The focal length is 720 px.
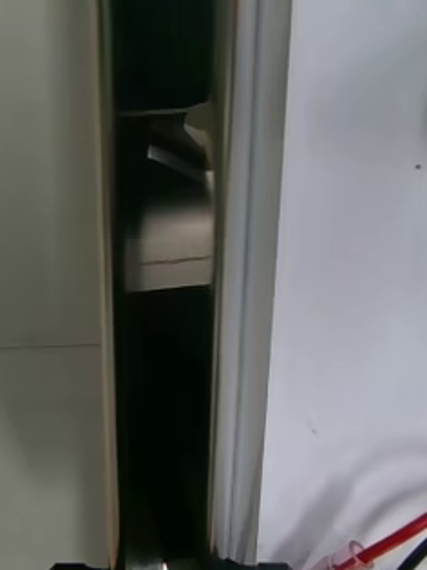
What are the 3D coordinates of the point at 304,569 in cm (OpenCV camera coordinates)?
(1.7, 5.3, 13.9)

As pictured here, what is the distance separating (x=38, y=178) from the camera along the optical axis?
95 mm

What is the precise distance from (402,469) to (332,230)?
48 mm

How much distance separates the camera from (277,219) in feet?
0.354

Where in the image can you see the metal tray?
(163, 111)

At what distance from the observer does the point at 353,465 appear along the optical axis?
0.424ft

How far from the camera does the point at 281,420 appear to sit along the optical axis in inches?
4.86

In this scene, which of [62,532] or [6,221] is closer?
[6,221]

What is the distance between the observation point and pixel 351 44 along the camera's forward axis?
0.098 meters

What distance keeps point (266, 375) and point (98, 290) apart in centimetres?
3.3

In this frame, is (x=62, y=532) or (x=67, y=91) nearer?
(x=67, y=91)

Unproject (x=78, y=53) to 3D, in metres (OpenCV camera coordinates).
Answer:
(-0.017, -0.030, 0.088)

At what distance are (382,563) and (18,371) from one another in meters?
0.079

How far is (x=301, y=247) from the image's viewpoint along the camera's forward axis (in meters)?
0.110

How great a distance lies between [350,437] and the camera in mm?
126

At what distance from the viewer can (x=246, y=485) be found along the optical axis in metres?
0.128
